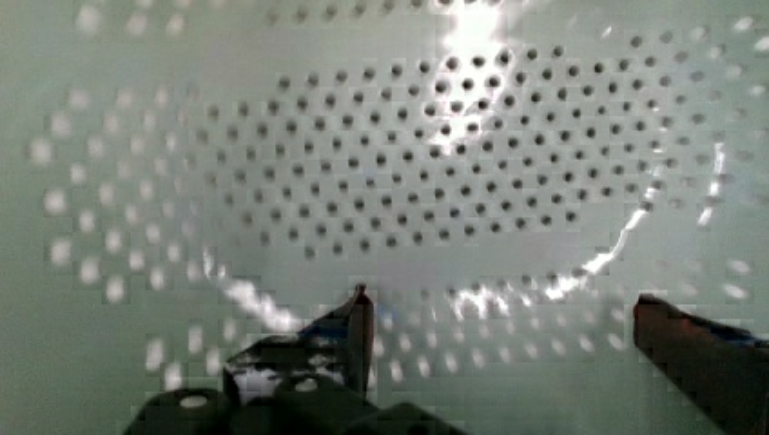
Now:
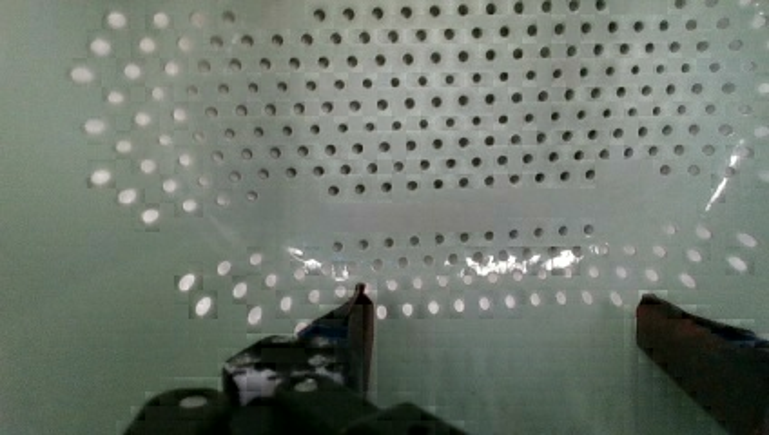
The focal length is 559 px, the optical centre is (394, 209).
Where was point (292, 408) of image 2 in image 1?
on the gripper
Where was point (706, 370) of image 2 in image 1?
on the gripper
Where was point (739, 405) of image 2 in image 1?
on the gripper
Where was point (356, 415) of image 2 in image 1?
on the gripper
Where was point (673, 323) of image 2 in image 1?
on the gripper
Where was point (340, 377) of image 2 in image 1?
on the gripper
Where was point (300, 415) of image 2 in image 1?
on the gripper
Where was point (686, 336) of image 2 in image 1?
on the gripper
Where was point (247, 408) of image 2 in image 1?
on the gripper
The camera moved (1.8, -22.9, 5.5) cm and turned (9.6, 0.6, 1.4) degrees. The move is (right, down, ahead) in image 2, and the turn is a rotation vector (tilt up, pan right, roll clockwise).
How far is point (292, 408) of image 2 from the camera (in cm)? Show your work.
Match in image 1: it moves with the camera, so can't triangulate
Depth by eye: about 9.9 cm
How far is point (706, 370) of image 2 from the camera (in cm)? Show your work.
Match in image 1: it moves with the camera, so can't triangulate
Depth by eye: about 13.6 cm
